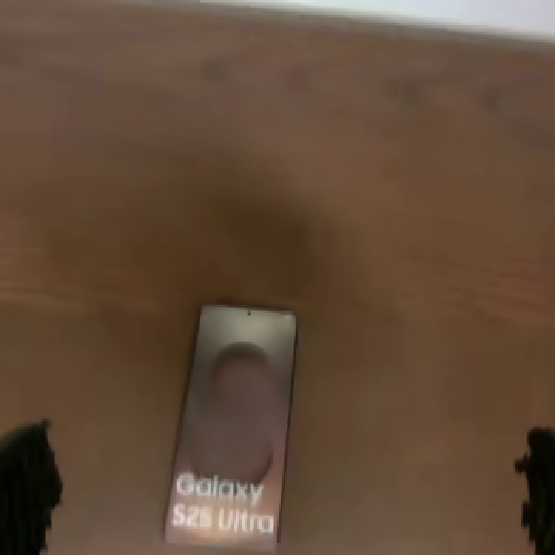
(1) In 3D, how far are the fingertips from the phone at (235, 403)? (Unit: metres)
Solution: 0.280 m.
